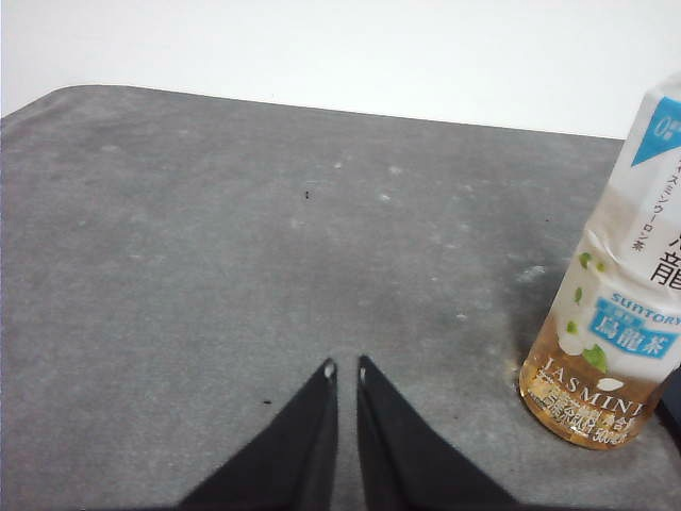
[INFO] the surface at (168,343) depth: 28.4 centimetres
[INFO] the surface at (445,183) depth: 52.1 centimetres
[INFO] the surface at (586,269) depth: 20.7 centimetres
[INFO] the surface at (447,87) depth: 68.2 centimetres
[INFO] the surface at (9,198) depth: 39.8 centimetres
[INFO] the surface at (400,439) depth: 8.2 centimetres
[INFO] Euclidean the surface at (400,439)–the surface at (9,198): 43.4 centimetres
